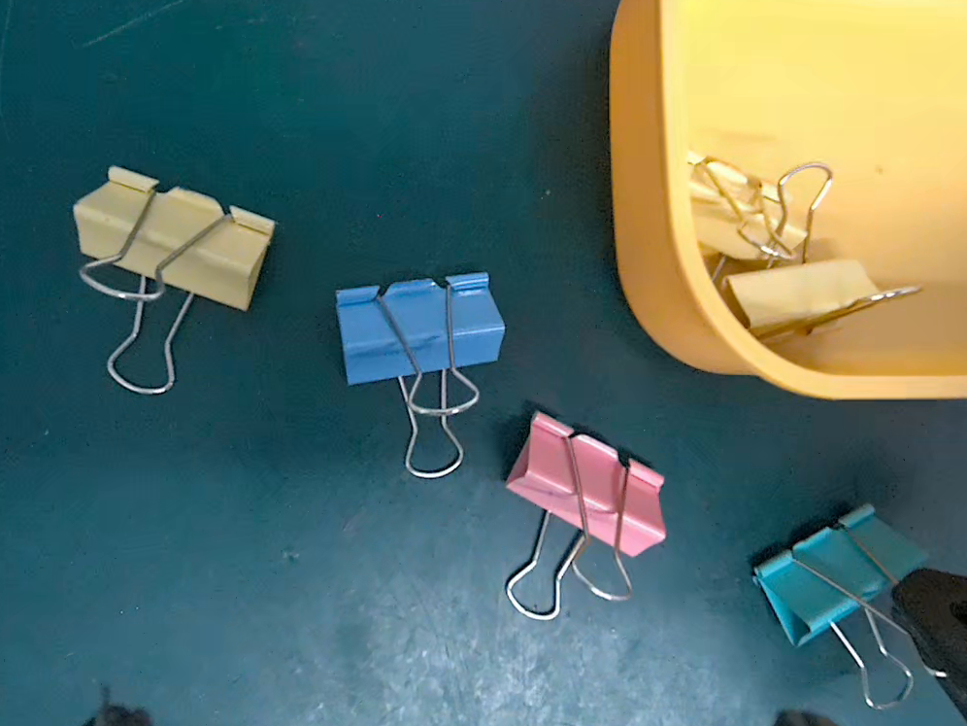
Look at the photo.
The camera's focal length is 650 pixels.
The blue clip at x=377, y=360 measures 2.8 centimeters across.
In this image, the depth of the blue clip at x=377, y=360 is roughly 20.5 centimeters.
End to end, the blue clip at x=377, y=360 spans about 5.0 centimeters.
